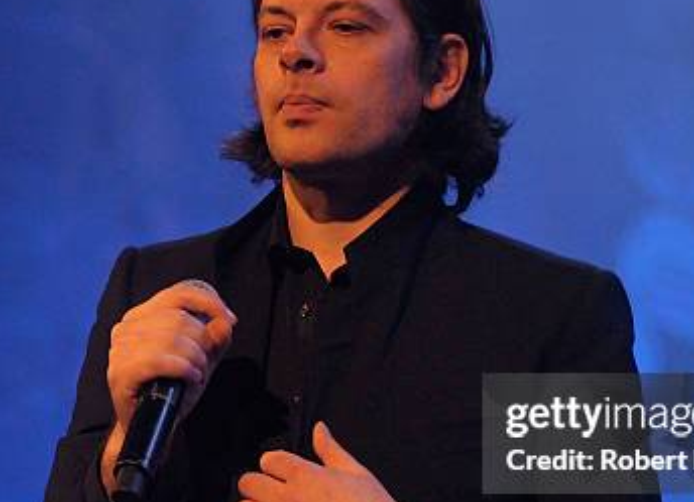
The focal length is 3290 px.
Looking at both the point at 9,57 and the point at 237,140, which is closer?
the point at 237,140

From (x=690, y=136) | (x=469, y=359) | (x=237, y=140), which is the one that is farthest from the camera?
(x=690, y=136)

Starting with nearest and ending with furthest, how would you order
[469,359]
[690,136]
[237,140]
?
[469,359] < [237,140] < [690,136]

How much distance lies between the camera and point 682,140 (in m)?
4.45

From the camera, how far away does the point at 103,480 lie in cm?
267

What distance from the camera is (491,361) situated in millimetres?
2928

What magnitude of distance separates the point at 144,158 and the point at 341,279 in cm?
169

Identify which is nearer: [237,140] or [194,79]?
[237,140]

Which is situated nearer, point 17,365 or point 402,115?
point 402,115

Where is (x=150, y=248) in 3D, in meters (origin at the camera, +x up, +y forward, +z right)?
(0.00, 3.19, -0.19)

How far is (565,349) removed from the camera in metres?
2.95

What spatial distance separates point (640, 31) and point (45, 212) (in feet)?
2.93

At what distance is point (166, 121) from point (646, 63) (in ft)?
2.27

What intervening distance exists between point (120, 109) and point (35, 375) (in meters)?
0.40

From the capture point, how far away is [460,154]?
10.9 feet

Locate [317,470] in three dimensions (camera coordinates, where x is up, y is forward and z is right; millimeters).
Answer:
(-171, 2553, -23)

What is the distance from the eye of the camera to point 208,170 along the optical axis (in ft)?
15.2

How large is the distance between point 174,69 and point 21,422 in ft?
1.80

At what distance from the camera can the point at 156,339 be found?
2.55 m

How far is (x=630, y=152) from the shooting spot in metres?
4.46

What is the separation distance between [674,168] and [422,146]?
3.93 ft

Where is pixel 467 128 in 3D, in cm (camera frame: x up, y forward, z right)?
(13, 336, 12)

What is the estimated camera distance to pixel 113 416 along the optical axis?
2.95m
